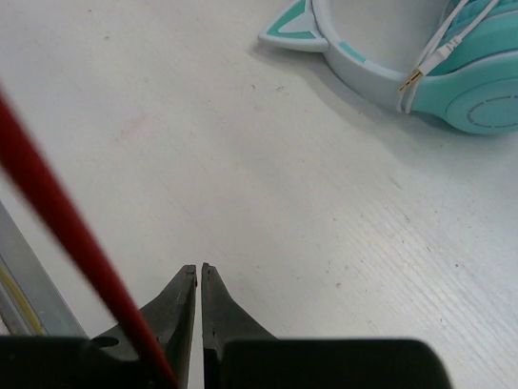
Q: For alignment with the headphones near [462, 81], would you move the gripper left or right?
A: right
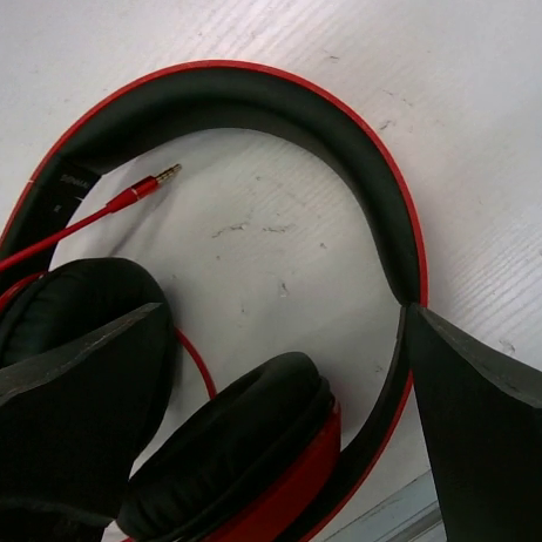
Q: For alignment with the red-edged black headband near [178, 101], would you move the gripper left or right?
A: left
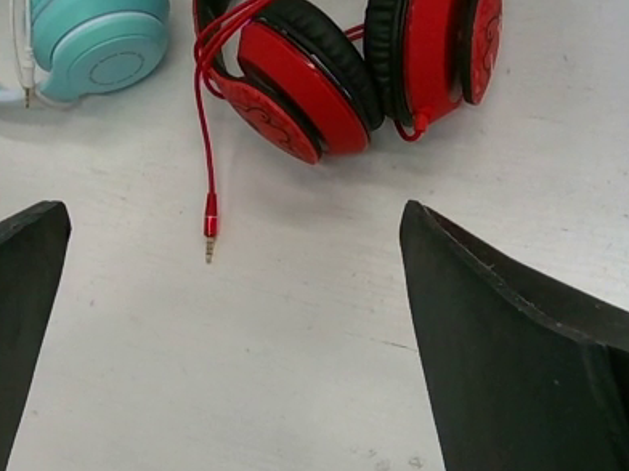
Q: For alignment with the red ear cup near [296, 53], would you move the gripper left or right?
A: right
